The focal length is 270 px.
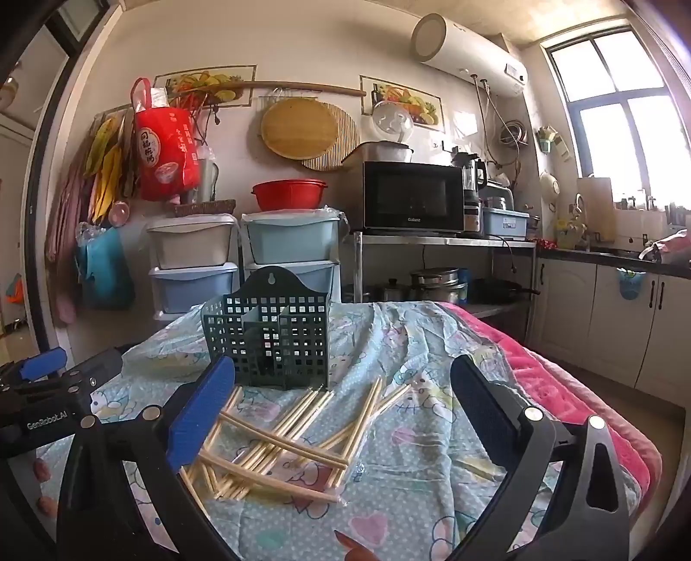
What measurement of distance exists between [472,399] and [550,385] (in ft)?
1.087

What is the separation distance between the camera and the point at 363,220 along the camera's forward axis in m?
0.947

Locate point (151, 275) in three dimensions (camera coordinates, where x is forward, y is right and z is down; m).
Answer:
(0.751, -0.670, -0.029)

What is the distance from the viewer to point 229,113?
101.8 cm

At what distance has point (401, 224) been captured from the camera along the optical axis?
93.7 centimetres

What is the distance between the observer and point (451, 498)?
145mm

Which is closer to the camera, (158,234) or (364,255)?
(158,234)

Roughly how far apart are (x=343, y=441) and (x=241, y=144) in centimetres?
126.8

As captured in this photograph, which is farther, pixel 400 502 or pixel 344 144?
pixel 344 144

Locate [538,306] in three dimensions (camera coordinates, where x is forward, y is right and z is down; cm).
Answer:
(128.8, 118.2, 13.4)

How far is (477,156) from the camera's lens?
1064 mm

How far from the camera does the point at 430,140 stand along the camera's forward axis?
1385mm

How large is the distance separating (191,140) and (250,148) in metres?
0.297

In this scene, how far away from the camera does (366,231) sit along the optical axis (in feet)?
3.175

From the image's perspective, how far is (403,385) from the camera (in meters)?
0.336

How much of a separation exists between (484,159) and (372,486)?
1.975 metres

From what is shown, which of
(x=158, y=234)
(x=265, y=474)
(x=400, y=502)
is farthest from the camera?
(x=158, y=234)
